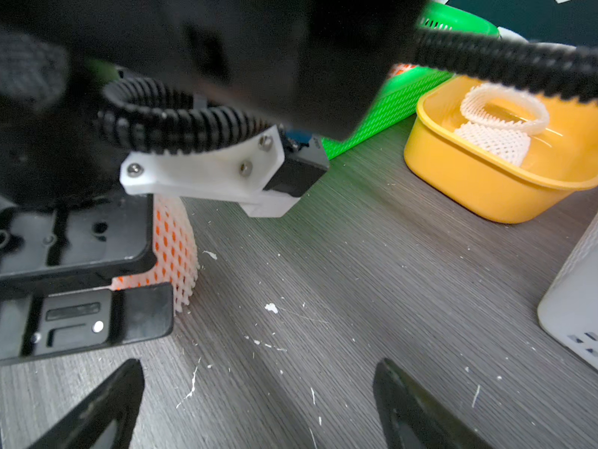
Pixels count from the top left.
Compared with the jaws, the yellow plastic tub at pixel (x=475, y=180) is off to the right.
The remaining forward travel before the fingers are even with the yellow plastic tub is 6.9 inches.
